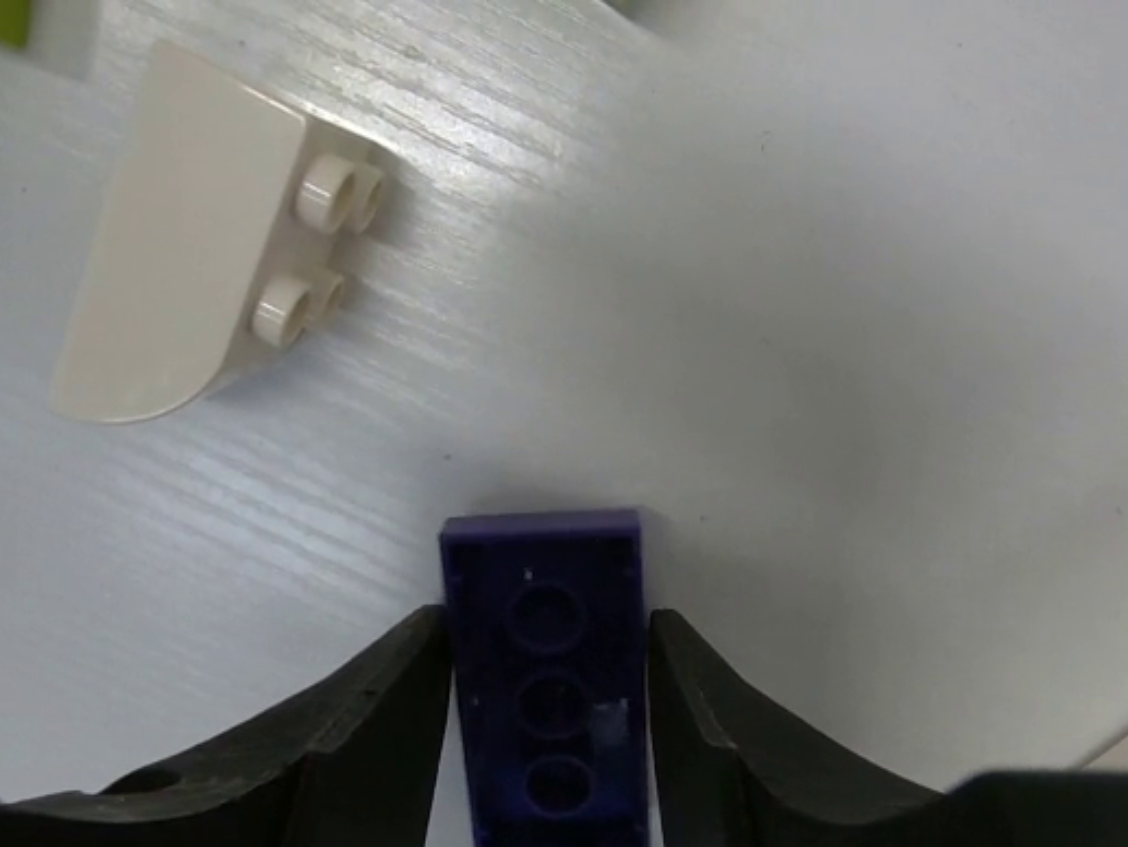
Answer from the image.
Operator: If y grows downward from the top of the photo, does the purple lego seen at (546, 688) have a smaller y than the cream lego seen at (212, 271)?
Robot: no
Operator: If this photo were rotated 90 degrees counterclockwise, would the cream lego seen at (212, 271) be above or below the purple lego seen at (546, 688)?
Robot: below
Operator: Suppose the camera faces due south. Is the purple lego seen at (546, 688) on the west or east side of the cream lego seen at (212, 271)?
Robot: west
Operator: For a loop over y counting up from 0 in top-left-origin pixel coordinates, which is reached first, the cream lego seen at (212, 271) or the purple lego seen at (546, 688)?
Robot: the cream lego
